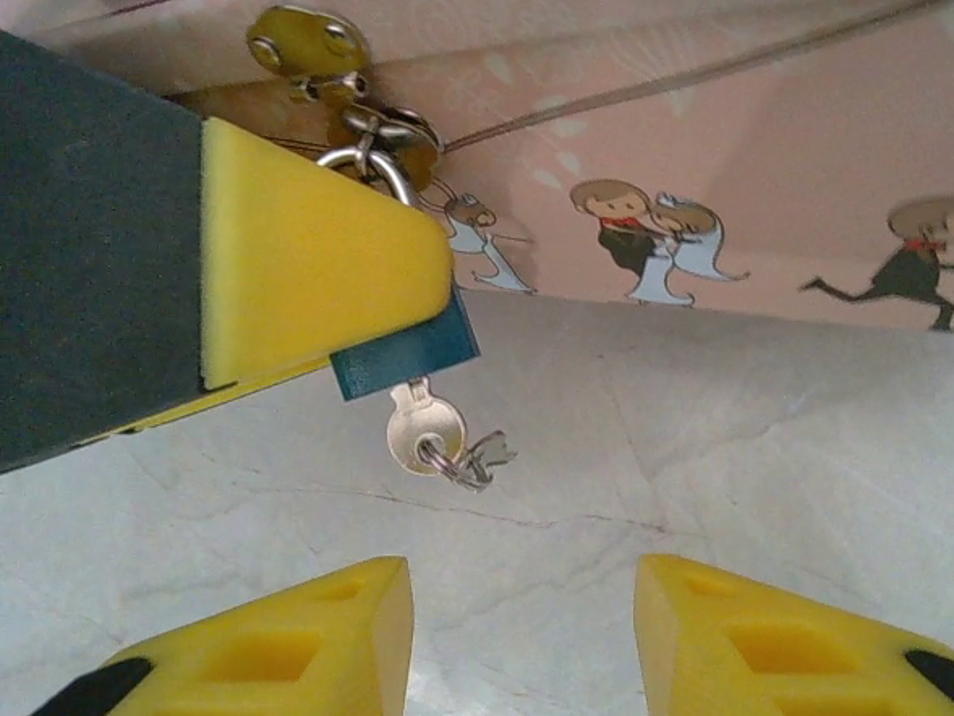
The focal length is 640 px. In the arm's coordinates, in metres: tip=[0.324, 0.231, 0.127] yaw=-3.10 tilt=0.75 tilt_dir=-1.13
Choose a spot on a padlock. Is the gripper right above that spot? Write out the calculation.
Padlock: at (408, 352)
Going straight down, the gripper lands at: (647, 535)
Offset right in the image ≈ -0.018 m
Offset up in the image ≈ 0.037 m
Image right, in the arm's axes = (cos(yaw), sin(yaw)) = (cos(-3.10), sin(-3.10)) = (-0.999, -0.042)
Image up, in the arm's axes = (-sin(yaw), cos(yaw)) = (0.042, -0.999)
Move = offset right * image right + offset up * image up = -0.018 * (-0.999, -0.042) + 0.037 * (0.042, -0.999) = (0.020, -0.036) m
Target = tip + move = (0.324, 0.231) + (0.020, -0.036) = (0.344, 0.195) m
Distance to move = sqrt(0.020^2 + (-0.036)^2) = 0.041 m
Lined up (within 0.02 m)? 0.041 >= 0.02, so no
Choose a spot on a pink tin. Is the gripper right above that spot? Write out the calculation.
Pink tin: at (778, 104)
Going straight down, the gripper lands at: (647, 535)
Offset right in the image ≈ 0.040 m
Offset up in the image ≈ 0.058 m
Image right, in the arm's axes = (cos(yaw), sin(yaw)) = (cos(-3.10), sin(-3.10)) = (-0.999, -0.042)
Image up, in the arm's axes = (-sin(yaw), cos(yaw)) = (0.042, -0.999)
Move = offset right * image right + offset up * image up = 0.040 * (-0.999, -0.042) + 0.058 * (0.042, -0.999) = (-0.038, -0.060) m
Target = tip + move = (0.324, 0.231) + (-0.038, -0.060) = (0.286, 0.171) m
Distance to move = sqrt((-0.038)^2 + (-0.060)^2) = 0.071 m
Lined up (within 0.02 m)? 0.071 >= 0.02, so no
